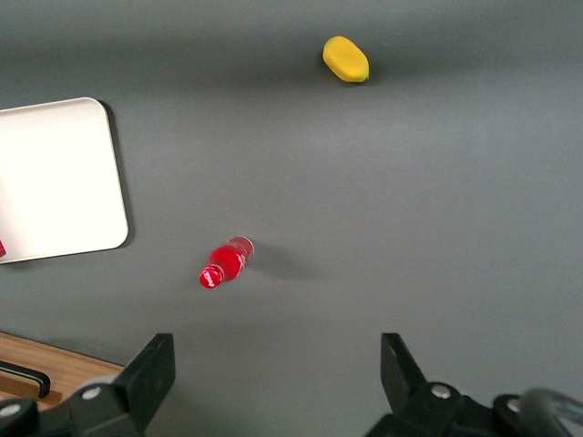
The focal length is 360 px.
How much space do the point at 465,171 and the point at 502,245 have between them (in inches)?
5.54

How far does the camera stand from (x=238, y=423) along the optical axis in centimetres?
66.9

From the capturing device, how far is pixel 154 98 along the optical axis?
602mm

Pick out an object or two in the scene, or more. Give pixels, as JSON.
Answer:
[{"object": "box", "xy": [2, 248]}, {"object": "tray", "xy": [55, 173]}]

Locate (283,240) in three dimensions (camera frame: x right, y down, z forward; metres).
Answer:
(-0.023, 0.043, 0.619)

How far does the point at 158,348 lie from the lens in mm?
128

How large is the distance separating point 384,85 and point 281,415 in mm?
606

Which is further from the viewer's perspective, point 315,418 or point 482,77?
point 315,418

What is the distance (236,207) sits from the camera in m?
0.615

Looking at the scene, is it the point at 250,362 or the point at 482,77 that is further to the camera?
the point at 250,362

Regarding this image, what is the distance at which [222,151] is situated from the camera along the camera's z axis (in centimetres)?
60.5

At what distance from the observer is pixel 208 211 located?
618 mm

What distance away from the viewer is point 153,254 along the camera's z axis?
630 mm

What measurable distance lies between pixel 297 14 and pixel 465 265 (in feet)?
1.623

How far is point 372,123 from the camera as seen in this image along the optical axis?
0.590 meters

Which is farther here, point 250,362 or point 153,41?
point 250,362

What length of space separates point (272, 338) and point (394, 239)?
0.903 ft

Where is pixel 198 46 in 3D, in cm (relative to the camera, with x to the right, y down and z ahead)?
(-16.0, -27.4, 58.8)
